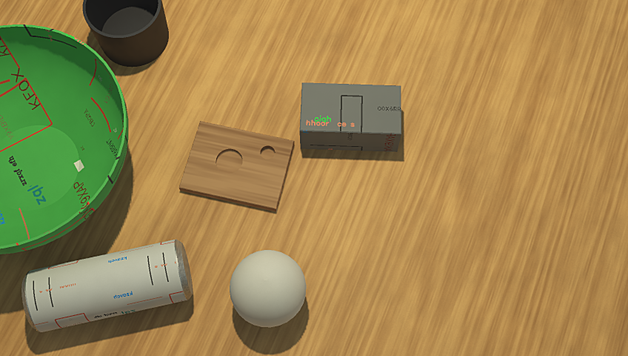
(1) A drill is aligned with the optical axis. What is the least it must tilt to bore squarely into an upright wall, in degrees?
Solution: 68
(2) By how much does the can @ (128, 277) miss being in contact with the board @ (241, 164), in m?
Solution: 0.057
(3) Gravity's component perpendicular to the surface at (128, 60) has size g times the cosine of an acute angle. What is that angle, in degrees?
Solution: 87
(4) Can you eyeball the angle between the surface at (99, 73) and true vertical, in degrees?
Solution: 21
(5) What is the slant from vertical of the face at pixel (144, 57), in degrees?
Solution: 3
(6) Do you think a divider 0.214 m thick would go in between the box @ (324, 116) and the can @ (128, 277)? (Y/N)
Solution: N
